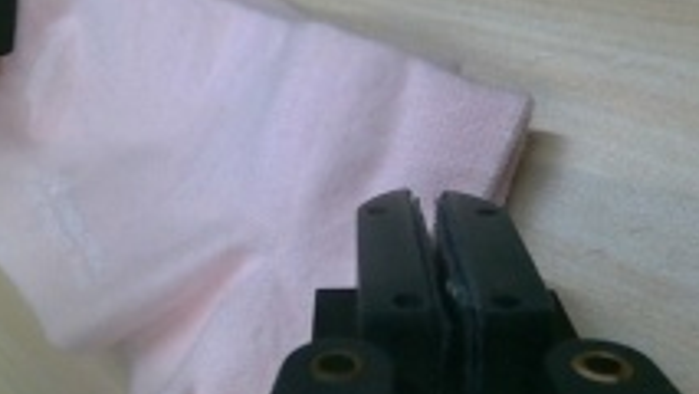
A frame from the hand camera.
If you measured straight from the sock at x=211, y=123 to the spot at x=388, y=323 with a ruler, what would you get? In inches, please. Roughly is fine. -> That's roughly 4 in.
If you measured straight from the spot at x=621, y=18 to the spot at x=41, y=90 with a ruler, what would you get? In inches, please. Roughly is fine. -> That's roughly 6 in.
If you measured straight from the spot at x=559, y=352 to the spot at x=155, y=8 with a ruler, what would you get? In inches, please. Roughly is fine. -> That's roughly 6 in.
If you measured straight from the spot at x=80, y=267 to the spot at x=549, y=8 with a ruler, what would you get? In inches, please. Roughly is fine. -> That's roughly 5 in.
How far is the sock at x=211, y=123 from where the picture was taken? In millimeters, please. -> It's roughly 156 mm from the lens.
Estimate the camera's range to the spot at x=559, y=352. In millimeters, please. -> Somewhere near 70 mm.
